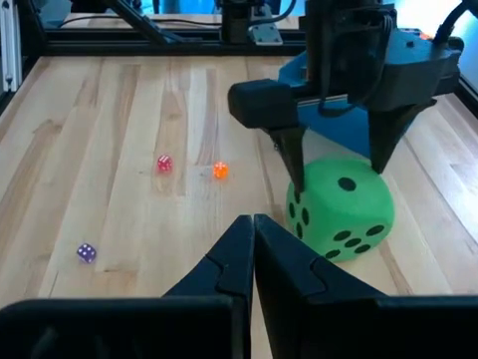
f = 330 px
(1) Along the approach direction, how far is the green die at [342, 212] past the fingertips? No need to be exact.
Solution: 0.15 m.
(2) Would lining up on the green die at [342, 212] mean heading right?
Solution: Yes.
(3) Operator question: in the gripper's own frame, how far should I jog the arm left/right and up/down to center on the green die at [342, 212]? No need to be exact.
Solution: 0.09 m right / 0.07 m down.
